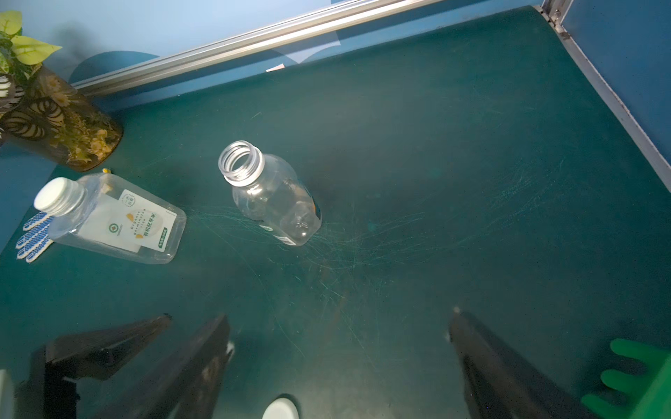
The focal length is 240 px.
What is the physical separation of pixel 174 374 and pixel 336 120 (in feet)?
1.363

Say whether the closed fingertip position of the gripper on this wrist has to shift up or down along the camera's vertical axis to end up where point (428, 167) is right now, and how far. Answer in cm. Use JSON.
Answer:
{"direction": "up", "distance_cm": 9.1}

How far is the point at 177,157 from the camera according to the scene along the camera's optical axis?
504 millimetres

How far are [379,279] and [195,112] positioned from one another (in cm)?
55.2

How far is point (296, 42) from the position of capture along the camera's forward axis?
517 mm

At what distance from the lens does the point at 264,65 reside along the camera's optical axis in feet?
1.829

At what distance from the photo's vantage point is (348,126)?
1.394 ft

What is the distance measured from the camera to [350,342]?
276mm

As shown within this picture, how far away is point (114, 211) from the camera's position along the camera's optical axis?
315mm

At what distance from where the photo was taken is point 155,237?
36.5 centimetres

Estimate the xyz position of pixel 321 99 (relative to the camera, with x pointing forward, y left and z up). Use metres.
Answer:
(0.473, 0.029, 0.183)

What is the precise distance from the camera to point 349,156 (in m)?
0.396

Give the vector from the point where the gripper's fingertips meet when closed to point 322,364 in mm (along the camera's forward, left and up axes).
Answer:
(178, 16, -131)

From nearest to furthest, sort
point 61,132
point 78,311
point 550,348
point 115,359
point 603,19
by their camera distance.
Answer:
point 115,359 → point 550,348 → point 603,19 → point 78,311 → point 61,132

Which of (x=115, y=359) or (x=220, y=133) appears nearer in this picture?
(x=115, y=359)

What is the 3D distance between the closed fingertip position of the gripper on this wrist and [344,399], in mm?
220

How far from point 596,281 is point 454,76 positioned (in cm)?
33.3

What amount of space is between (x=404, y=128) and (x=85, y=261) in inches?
24.42

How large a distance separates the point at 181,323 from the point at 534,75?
0.644m

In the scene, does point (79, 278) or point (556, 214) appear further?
point (79, 278)

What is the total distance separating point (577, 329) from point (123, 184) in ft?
1.844

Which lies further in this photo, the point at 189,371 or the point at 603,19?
the point at 603,19

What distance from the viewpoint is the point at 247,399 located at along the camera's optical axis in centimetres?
27.5

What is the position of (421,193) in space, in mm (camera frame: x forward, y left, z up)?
(336, -122, 5)

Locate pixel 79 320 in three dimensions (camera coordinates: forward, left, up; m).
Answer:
(0.379, 0.412, -0.187)

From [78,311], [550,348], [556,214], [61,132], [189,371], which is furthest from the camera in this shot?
[61,132]

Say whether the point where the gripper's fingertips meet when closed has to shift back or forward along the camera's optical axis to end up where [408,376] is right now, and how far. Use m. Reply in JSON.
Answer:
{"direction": "forward", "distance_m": 0.154}
